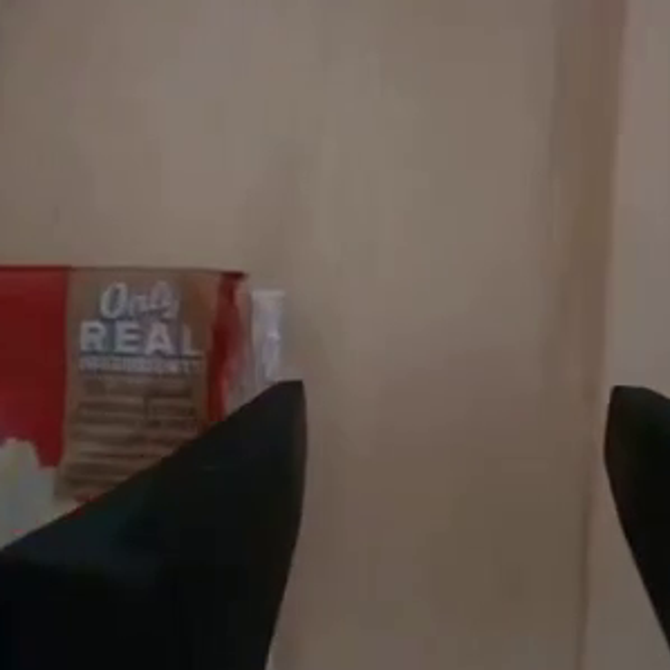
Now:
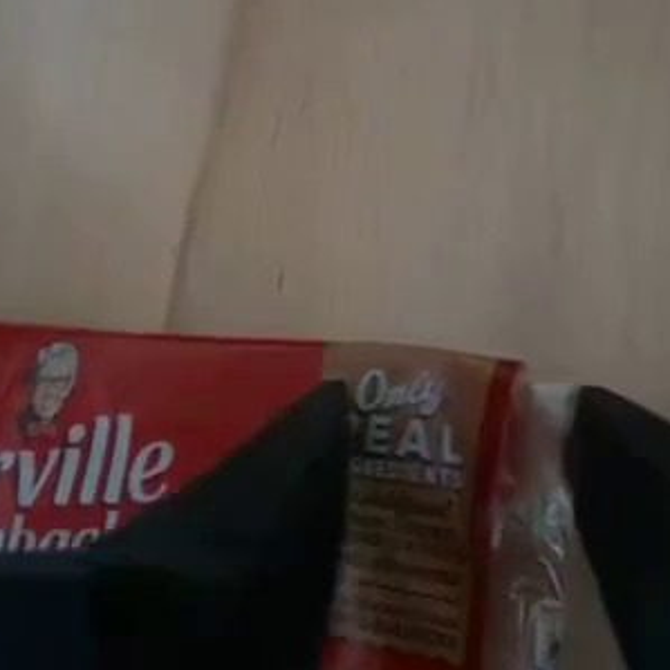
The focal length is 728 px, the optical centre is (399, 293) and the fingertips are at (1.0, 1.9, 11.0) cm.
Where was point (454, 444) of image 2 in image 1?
[193, 340]
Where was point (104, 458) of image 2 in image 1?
out of view
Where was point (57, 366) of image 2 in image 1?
out of view
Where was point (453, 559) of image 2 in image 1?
[195, 428]
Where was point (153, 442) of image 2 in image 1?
out of view
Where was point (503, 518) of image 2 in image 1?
[231, 389]
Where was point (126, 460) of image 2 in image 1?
out of view
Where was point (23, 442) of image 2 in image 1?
out of view
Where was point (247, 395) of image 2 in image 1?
[6, 315]
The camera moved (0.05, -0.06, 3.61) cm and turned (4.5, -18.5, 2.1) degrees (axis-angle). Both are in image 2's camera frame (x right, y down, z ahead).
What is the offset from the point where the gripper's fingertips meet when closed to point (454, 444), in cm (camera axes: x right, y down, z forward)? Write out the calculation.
In image 1: (193, 340)
Lens distortion: small
With the camera's turn undone = (193, 340) rotated by (-4.5, 18.5, -2.1) degrees = (436, 399)
Shift in y = 399 - 444 = -45 px
Pixels from centre = 399 - 293 = 106 px
Depth = (focal length · move down - pixels from centre · move ahead) / shift = (728 · (-0.06) - 106 · 3.61) / (-45) = (-43.68 - 382.66) / (-45) = -426.34 / (-45) = 9.5 cm
Right of the camera = (x - centre x) · depth / focal length = (454 - 399) · 9.5 / 728 = 0.7 cm
Down from the camera = (y - centre y) · depth / focal length = (444 - 293) · 9.5 / 728 = 2.0 cm
From the fingertips = (right, down, depth) - fingertips = (0.7, 2.0, 9.5) - (1.0, 1.9, 11.0) = (-0.3, 0.1, -1.5) cm
Between the fingers? yes
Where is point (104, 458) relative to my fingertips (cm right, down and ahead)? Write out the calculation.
In image 1: out of view, so can't triangulate
Depth by eye ≈ 11.4 cm
Right of the camera = (x - centre x) · depth / focal length = (104 - 399) · 11.4 / 728 = -4.6 cm
Down from the camera = (y - centre y) · depth / focal length = (458 - 293) · 11.4 / 728 = 2.6 cm
From the fingertips = (right, down, depth) - fingertips = (-4.6, 2.6, 11.4) - (1.0, 1.9, 11.0) = (-5.6, 0.7, 0.4) cm
Between the fingers? no
